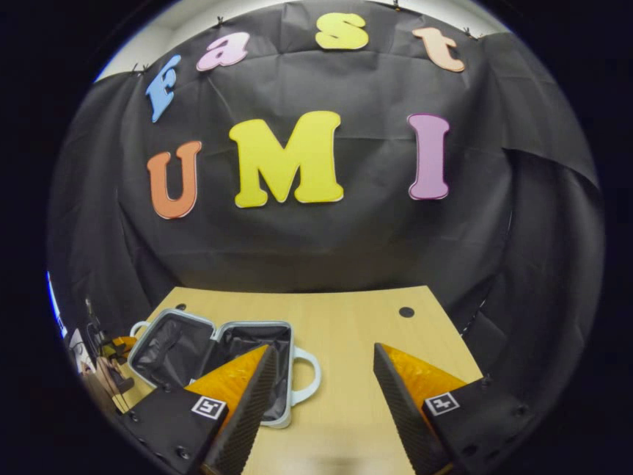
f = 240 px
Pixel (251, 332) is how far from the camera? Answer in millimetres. Approx. 611 millimetres
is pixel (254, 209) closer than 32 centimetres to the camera Nope
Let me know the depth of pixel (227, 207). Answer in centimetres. Approx. 80.4 centimetres
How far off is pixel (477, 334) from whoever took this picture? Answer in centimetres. Approx. 97.1 centimetres
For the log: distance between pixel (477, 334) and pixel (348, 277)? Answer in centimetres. Approx. 85.6 centimetres
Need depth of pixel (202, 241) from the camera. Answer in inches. Approx. 33.8 inches
